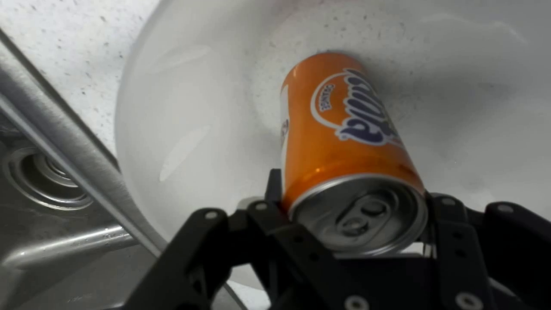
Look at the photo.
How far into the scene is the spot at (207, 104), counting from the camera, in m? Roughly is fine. 0.19 metres
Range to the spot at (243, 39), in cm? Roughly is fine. 18 centimetres
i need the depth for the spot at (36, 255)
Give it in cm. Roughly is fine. 50 centimetres
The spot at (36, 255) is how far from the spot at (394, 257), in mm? 593 millimetres
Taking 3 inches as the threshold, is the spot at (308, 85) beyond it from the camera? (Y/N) Y
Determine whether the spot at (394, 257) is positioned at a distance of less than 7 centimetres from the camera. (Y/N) N
